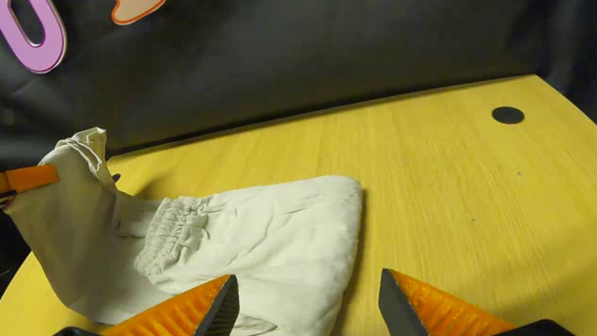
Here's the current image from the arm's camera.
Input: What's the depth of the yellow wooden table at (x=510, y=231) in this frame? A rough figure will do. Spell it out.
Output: Twenty-five centimetres
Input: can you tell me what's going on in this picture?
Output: a pale piece of clothing with a gathered elastic band lies on a yellow wooden table, with one end being held up by an orange gripper on the left and another orange gripper in the foreground.
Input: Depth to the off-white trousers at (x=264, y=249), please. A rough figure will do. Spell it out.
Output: Thirty-two centimetres
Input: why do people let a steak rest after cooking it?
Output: so it keeps its juices
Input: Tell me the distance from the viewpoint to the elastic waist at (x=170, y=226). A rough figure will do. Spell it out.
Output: Thirty-seven centimetres
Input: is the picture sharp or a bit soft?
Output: a bit soft
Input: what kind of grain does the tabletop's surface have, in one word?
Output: wood
